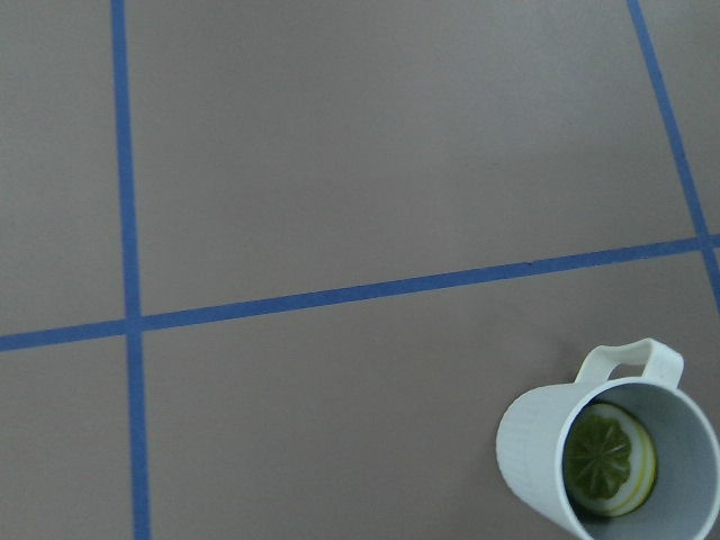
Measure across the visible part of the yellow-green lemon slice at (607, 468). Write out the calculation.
Physical span ~ 6.1 cm
Opposite edges: (593, 512), (626, 412)
Span in pixels = sqrt((626 - 593)**2 + (512 - 412)**2) = 105 px
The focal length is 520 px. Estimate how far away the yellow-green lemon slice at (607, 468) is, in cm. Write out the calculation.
Distance = focal length * physical span / span in pixels = 520 * 6.1 / 105 = 30.2 cm
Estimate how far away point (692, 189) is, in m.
0.39
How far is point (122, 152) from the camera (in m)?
0.36
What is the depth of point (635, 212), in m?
0.38
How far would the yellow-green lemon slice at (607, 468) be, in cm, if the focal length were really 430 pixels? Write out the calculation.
Distance = focal length * physical span / span in pixels = 430 * 6.1 / 105 = 25.0 cm
